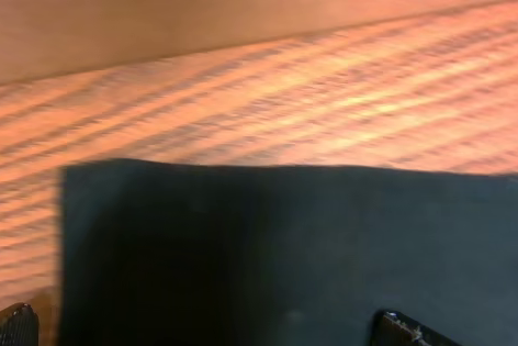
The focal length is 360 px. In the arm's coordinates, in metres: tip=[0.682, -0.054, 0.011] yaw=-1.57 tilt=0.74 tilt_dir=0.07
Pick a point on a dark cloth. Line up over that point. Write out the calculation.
Dark cloth: at (237, 265)
Spot straight below the gripper: (207, 322)
Gap right in the picture ≈ 0.009 m
Gap up in the picture ≈ 0.017 m
Picture right, in the arm's axes = (cos(yaw), sin(yaw)) = (cos(-1.57), sin(-1.57)) = (0.001, -1.000)
Picture up, in the arm's axes = (-sin(yaw), cos(yaw)) = (1.000, 0.001)
Move = gap right × picture right + gap up × picture up = 0.009 × (0.001, -1.000) + 0.017 × (1.000, 0.001) = (0.017, -0.009) m
Target = tip + move = (0.682, -0.054) + (0.017, -0.009) = (0.699, -0.063) m
Length of the move = √(0.017² + (-0.009)²) = 0.019 m
Lined up before moving (within 0.02 m)? 0.019 < 0.02, so yes
